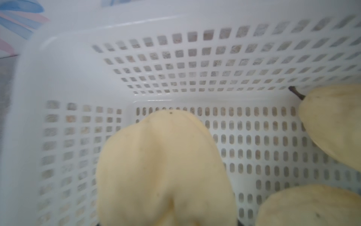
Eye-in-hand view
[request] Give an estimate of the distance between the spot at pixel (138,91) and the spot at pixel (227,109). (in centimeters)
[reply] roughly 11.7 centimeters
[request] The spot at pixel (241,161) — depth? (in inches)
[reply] It's about 6.2 inches away.
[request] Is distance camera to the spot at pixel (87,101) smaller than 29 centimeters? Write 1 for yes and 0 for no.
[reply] 1
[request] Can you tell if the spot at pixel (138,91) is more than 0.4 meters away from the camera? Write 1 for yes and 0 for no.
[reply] 0
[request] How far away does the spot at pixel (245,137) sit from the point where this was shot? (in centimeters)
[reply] Depth: 15.8 centimeters.
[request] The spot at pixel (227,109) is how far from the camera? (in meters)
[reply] Around 0.163 meters.
